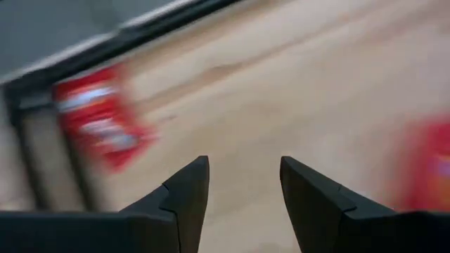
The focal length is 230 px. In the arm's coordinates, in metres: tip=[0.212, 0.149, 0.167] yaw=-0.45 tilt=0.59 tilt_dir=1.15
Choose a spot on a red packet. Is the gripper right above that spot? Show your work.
Red packet: at (99, 122)
Where the gripper would land: (238, 178)
Gap right in the image ≈ -0.178 m
Gap up in the image ≈ 0.070 m
Image right, in the arm's axes = (cos(yaw), sin(yaw)) = (cos(-0.45), sin(-0.45)) = (0.900, -0.435)
Image up, in the arm's axes = (-sin(yaw), cos(yaw)) = (0.435, 0.900)
Move = gap right × image right + gap up × image up = -0.178 × (0.900, -0.435) + 0.070 × (0.435, 0.900) = (-0.130, 0.140) m
Goal = tip + move = (0.212, 0.149) + (-0.130, 0.140) = (0.082, 0.289) m
Distance to move = √((-0.130)² + 0.140²) = 0.191 m
Lined up (within 0.02 m)? 0.191 ≥ 0.02, so no
